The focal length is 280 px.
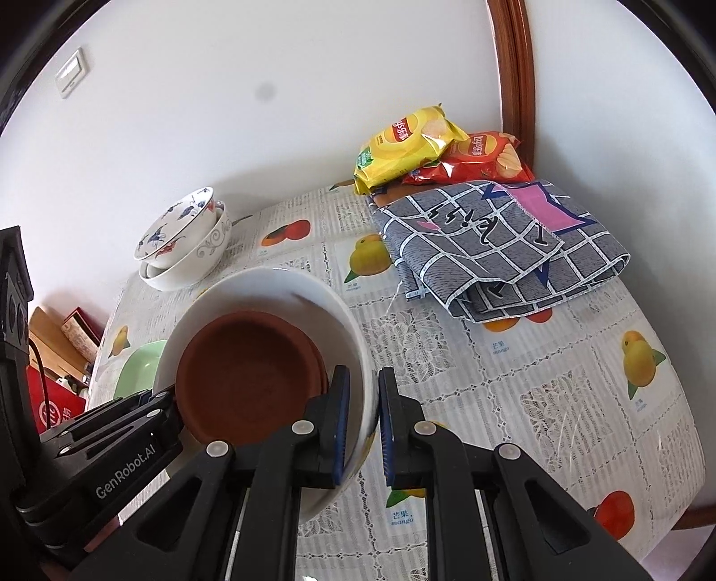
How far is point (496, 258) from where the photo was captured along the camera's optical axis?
25.6 centimetres

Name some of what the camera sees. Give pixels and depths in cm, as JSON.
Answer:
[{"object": "large white bowl", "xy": [287, 286], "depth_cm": 13.2}, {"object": "red chip bag", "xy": [475, 157], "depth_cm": 33.6}, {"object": "yellow chip bag", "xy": [407, 143], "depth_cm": 34.0}, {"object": "folded grey checked cloth", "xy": [492, 250], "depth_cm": 26.4}]

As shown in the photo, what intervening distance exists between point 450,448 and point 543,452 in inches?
6.84

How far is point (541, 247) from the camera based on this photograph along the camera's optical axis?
0.250 m

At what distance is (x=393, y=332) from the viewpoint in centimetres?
26.8

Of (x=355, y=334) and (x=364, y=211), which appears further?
(x=364, y=211)

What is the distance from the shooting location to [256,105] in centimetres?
35.7

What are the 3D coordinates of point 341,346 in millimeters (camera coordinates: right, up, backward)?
(-10, -18, -121)

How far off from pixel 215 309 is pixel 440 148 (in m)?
0.339

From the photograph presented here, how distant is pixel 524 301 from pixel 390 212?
17.6cm

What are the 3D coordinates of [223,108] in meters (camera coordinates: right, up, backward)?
(-0.244, 0.340, -0.341)

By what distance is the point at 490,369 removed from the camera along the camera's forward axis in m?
0.222

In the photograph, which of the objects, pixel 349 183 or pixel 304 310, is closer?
pixel 304 310

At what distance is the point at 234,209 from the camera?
0.493m

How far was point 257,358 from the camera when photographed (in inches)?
5.16

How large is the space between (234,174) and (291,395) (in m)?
0.480

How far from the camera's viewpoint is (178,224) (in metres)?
0.430

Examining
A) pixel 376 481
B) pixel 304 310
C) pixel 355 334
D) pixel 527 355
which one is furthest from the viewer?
pixel 527 355
